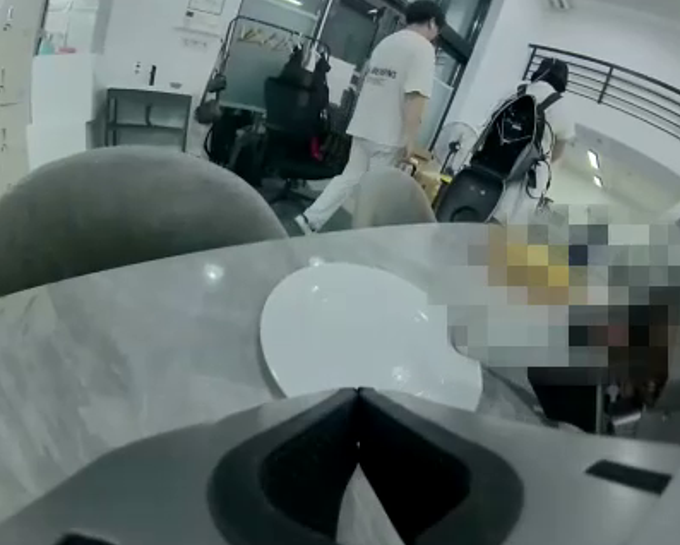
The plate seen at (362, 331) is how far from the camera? 17.8 cm
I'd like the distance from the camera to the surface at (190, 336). 13.7 cm
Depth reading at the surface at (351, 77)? 277.5 cm
